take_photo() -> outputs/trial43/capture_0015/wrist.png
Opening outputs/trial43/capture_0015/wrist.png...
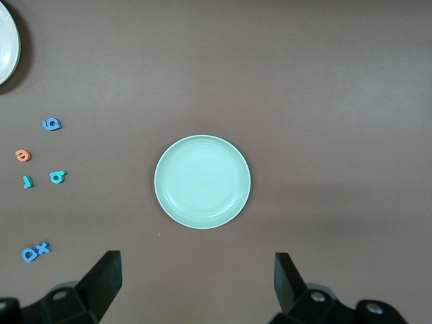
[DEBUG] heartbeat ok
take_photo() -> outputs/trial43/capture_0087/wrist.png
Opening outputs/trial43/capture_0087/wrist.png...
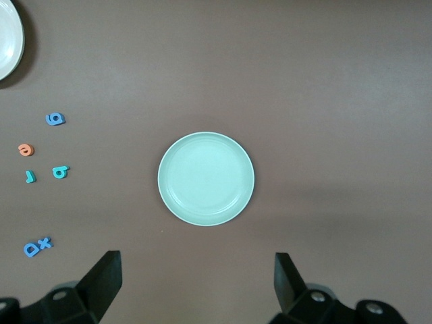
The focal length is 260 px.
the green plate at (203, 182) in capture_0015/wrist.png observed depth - 22.0 inches
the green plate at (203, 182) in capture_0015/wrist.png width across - 7.9 inches
